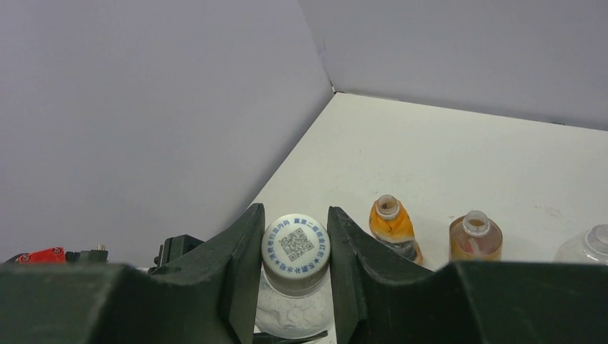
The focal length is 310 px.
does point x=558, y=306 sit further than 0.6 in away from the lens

Yes

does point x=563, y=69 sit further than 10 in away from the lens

Yes

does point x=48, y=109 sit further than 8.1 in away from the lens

Yes

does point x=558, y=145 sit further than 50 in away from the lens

No

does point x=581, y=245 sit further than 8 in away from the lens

Yes

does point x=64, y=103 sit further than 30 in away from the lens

No

